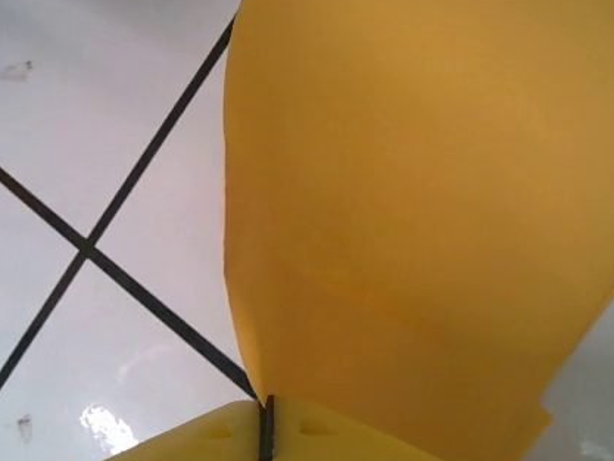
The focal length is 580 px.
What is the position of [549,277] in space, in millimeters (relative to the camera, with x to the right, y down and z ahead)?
(51, 10, 126)

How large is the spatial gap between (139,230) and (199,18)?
65 millimetres

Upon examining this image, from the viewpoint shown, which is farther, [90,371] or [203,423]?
[90,371]

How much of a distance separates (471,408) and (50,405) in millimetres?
110

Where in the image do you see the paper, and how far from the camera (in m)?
(448,155), 0.136 m

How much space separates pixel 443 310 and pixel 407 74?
5.7cm

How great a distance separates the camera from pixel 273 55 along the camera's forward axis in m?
0.157

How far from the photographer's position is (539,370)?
0.124 meters

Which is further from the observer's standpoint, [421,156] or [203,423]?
[421,156]

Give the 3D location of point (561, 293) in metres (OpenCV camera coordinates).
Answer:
(0.053, 0.013, 0.126)

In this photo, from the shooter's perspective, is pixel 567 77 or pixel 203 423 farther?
pixel 567 77

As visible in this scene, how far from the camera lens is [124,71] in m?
0.172

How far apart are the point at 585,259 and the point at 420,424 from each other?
49mm

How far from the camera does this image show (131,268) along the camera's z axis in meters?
0.157

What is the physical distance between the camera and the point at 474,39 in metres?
0.138

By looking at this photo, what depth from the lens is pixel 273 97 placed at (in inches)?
6.09

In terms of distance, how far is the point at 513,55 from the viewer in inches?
5.31

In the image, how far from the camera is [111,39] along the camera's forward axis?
6.95 inches
